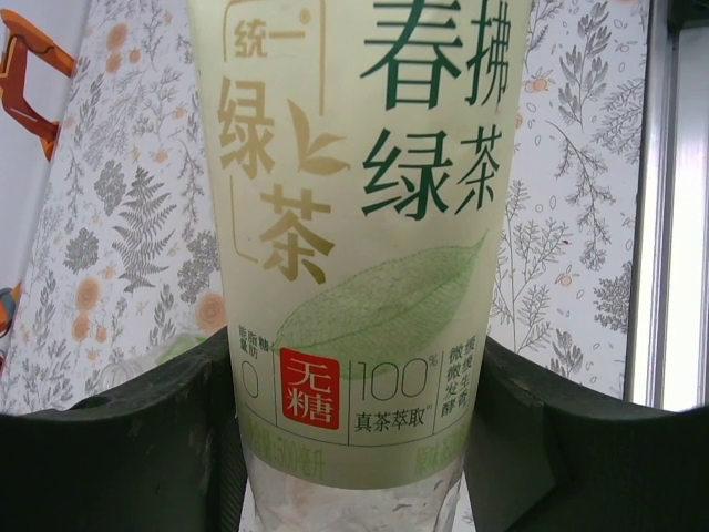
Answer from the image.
Would you say the point at [363, 105] or the point at [199, 313] is farther from the camera?
=> The point at [199, 313] is deeper.
Tell me the distance from the viewpoint to the green-tea bottle seen at [367, 222].
=> It's roughly 2.7 inches from the lens.
Please tell me the depth of the point at [300, 338] as seen from the camera.
=> The camera is 3.1 inches from the point at [300, 338].
Is the point at [168, 137] or the point at [450, 239] the nearer one?
=> the point at [450, 239]
